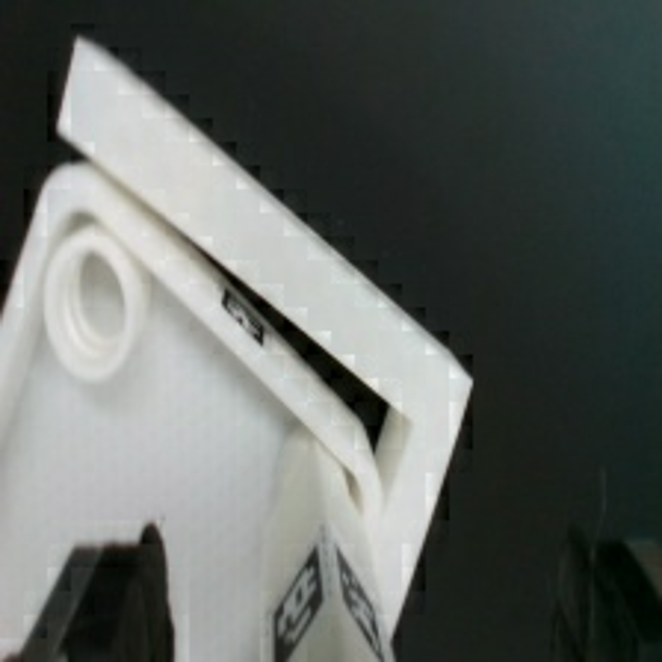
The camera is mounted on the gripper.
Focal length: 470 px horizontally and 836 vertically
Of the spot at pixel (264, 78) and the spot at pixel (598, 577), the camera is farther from the spot at pixel (264, 78).
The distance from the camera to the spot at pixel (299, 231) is 18.4 centimetres.
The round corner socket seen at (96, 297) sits 19.1 centimetres from the camera.
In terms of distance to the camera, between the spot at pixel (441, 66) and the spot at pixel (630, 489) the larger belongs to the spot at pixel (630, 489).
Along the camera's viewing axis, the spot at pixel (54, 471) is 20.6 centimetres out.
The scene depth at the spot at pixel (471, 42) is 21.0 centimetres.
